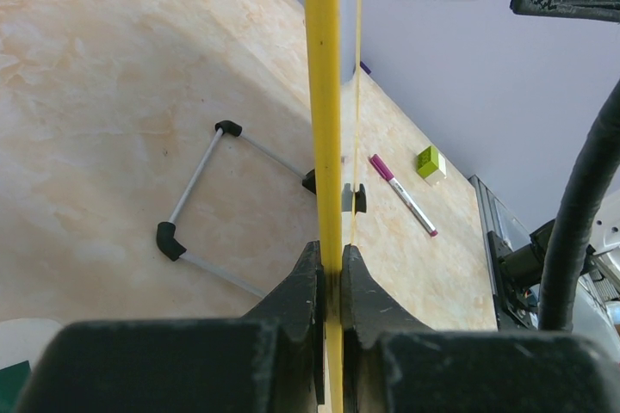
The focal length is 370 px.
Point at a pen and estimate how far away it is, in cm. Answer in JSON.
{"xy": [375, 161], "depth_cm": 52.7}
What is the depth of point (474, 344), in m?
0.035
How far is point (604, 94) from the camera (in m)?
0.740
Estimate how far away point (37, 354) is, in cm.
16.3
